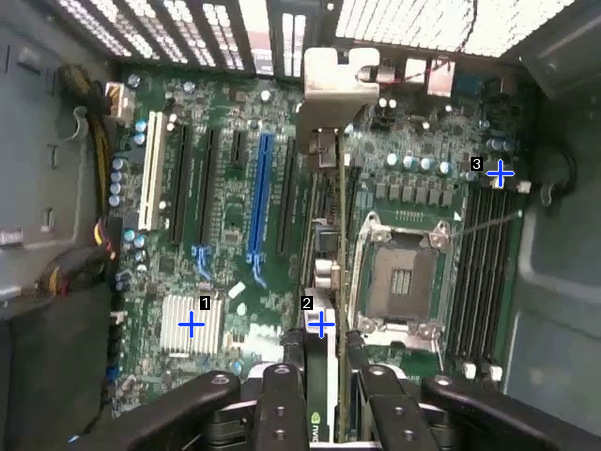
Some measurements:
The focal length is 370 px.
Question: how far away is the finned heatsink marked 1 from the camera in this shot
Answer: Relative to the camera, the finned heatsink marked 1 sits at a depth of 28.2 cm.

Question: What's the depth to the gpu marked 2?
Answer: Relative to the camera, the gpu marked 2 sits at a depth of 13.8 cm.

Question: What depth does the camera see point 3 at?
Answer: From the lens, point 3 is about 28.5 cm away.

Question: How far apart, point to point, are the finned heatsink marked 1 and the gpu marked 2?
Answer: In the real scene, the finned heatsink marked 1 and the gpu marked 2 are separated by 17.5 cm, point to point.

